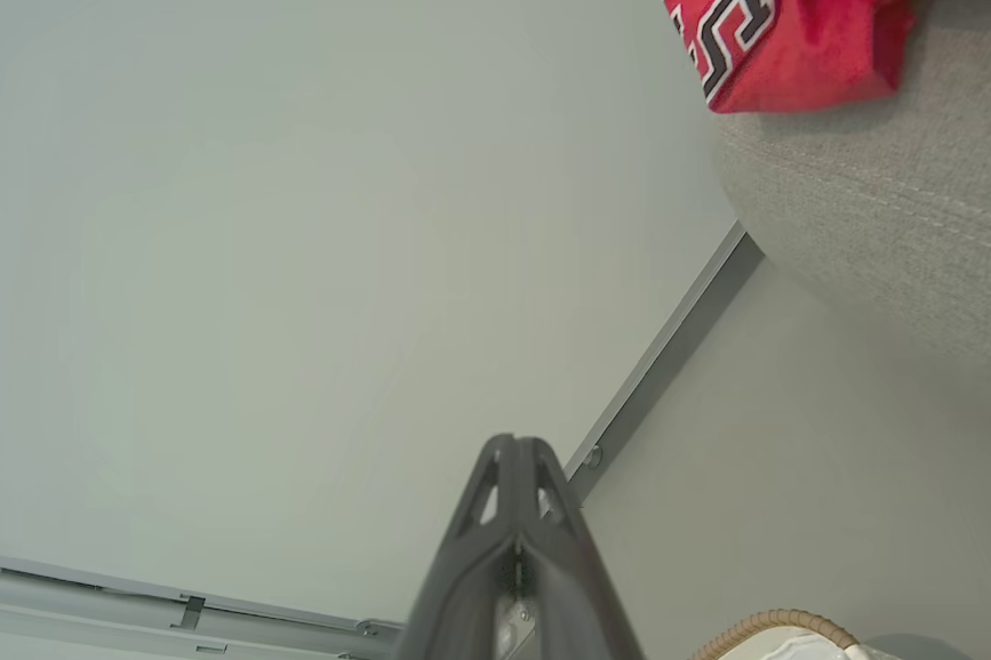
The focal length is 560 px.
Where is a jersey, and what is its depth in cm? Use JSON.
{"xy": [774, 48], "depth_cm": 20.2}
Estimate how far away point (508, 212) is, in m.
0.60
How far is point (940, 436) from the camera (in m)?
0.46
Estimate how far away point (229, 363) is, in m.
0.63
